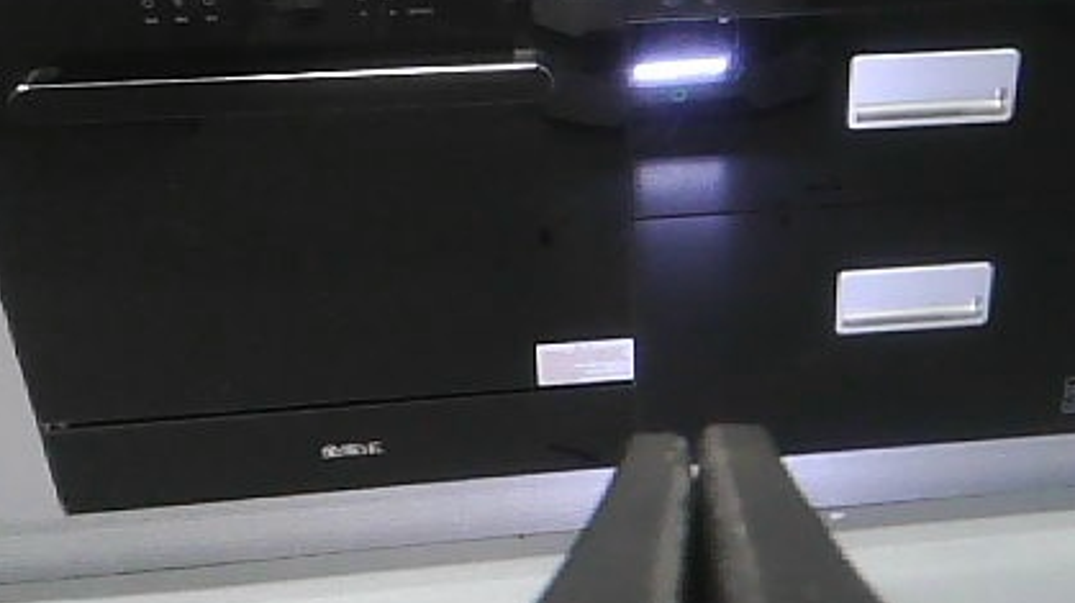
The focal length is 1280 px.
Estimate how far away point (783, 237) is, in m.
1.26
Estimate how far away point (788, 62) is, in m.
1.17
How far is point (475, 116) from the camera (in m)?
1.15
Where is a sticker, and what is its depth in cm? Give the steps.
Pixel: (568, 365)
Opposite edges: (536, 366), (633, 359)
Apparent span = √((633 - 536)² + (366 - 359)²) = 97 px
Physical span ≈ 9.8 cm
Distance from the camera = focal length × physical span / apparent span = 1280 × 9.8 / 97 = 129.3 cm
